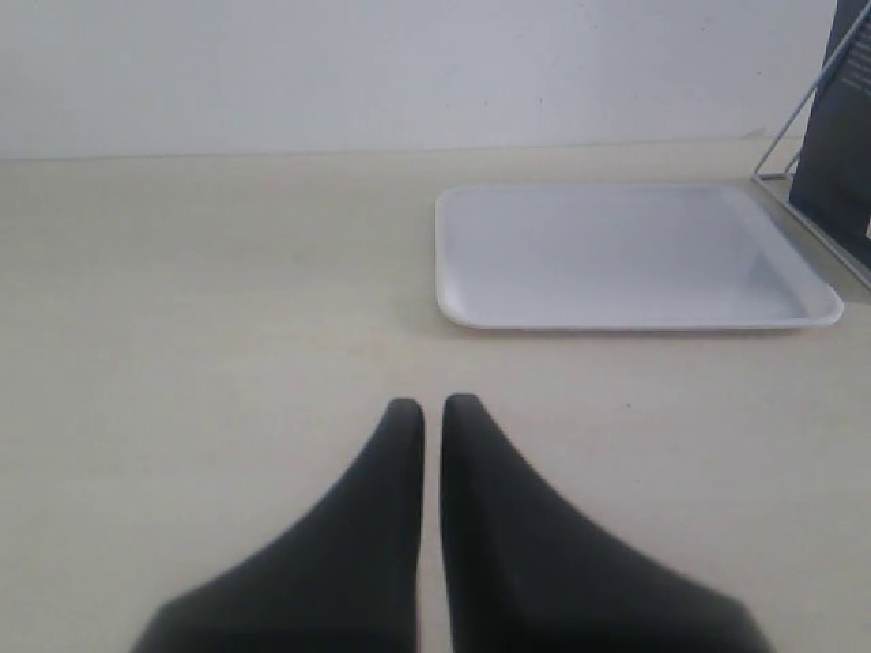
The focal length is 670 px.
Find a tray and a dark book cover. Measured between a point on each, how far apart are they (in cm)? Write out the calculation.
Tray: pixel (619, 260), depth ≈ 50.0 cm
Dark book cover: pixel (837, 151), depth ≈ 50.3 cm
Gap across the image ≈ 18.0 cm
Depth gap = 50.3 - 50.0 = 0.3 cm
Total distance = sqrt(gap across the image^2 + depth gap^2) = sqrt(18.0^2 + 0.3^2) = 18.0 cm
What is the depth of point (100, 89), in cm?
63.9
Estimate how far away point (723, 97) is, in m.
0.671
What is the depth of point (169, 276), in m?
0.497
